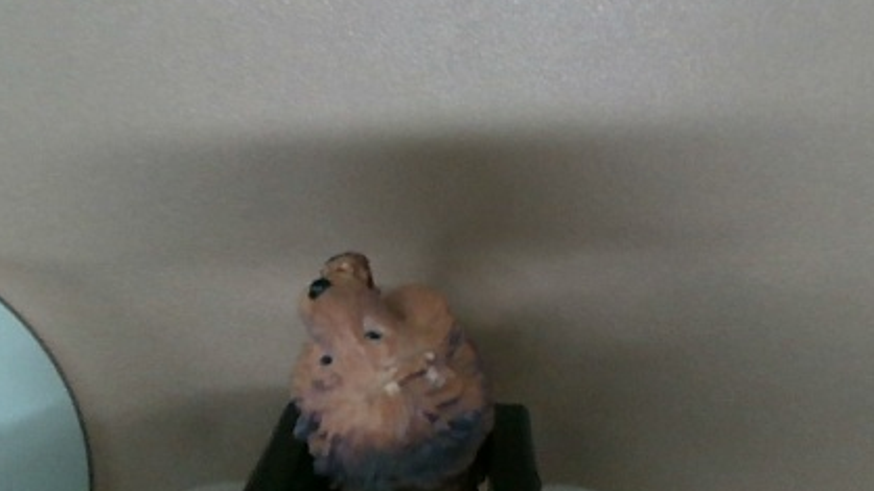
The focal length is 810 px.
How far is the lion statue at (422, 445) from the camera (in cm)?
13.0
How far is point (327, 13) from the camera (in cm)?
18.1
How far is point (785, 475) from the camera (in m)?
0.190
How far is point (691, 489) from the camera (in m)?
0.191
